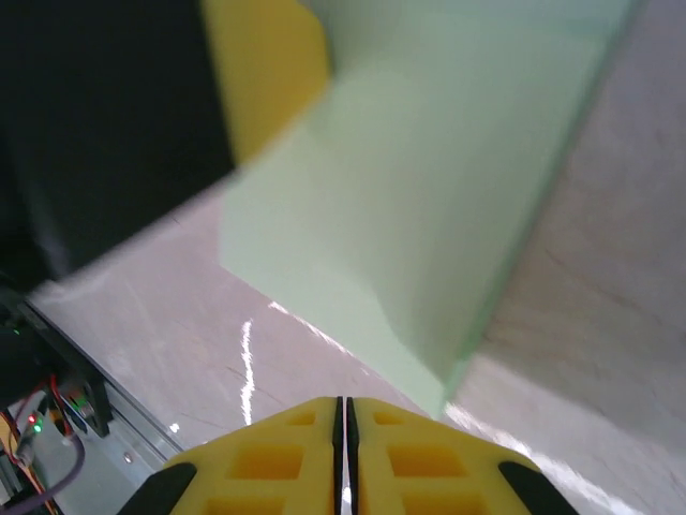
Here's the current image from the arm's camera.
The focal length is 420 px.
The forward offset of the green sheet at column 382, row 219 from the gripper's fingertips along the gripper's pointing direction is 3.2 cm.
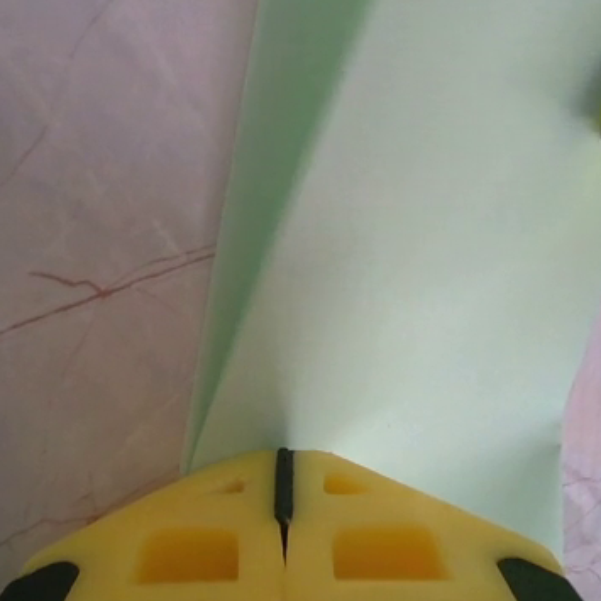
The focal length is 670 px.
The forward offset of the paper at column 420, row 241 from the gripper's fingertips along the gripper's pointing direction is 1.4 cm.
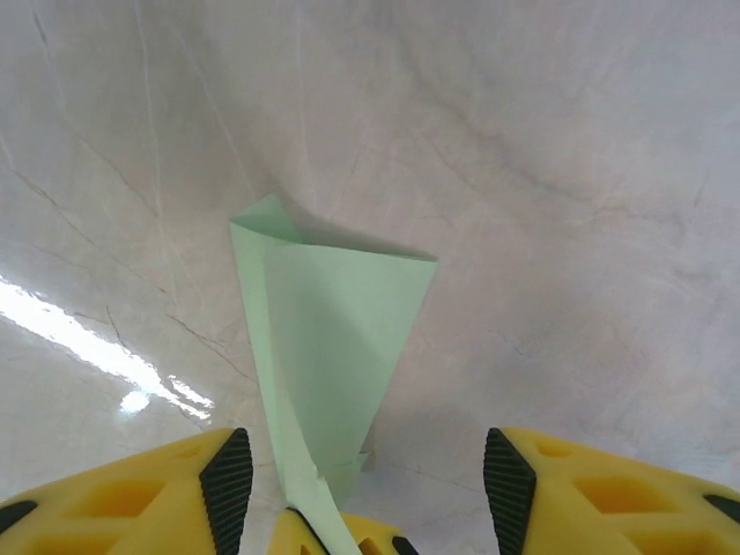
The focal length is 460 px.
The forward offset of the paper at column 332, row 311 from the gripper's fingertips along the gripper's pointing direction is 7.2 cm.
